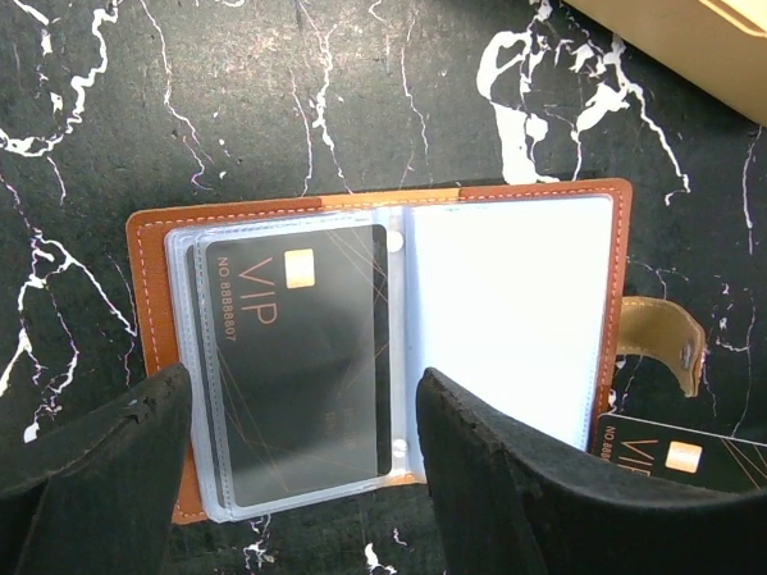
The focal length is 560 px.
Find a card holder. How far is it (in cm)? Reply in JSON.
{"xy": [502, 255], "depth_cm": 16.9}
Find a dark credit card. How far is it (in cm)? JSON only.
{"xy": [298, 282], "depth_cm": 16.3}
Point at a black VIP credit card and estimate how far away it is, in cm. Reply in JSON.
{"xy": [672, 453], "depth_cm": 17.7}
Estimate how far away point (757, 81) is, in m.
0.154
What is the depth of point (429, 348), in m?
0.176
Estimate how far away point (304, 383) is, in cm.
17.1
